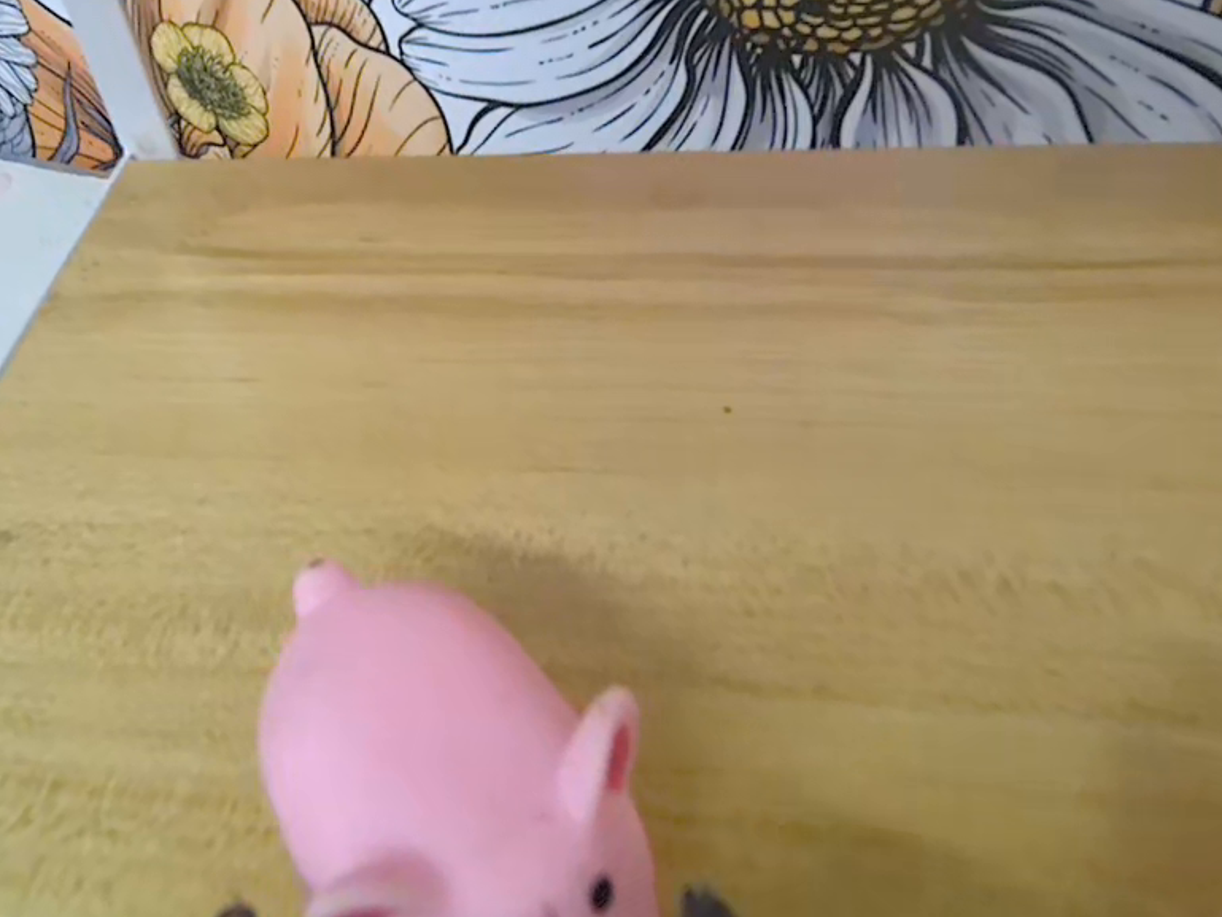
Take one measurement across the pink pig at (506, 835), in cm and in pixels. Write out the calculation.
True size ≈ 2.9 cm
Endpoints: (293, 860), (640, 820)
Size in the image = sqrt((640 - 293)^2 + (860 - 820)^2) = 349 px
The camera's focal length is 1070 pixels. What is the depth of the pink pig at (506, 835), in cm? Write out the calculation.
Distance from the camera = focal length * true size / size in the image = 1070 * 2.9 / 349 = 8.9 cm
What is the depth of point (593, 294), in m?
0.176
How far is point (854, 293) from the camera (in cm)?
16.9
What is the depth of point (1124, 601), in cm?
12.7
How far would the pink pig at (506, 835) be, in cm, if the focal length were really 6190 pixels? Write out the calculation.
Distance from the camera = focal length * true size / size in the image = 6190 * 2.9 / 349 = 51.4 cm
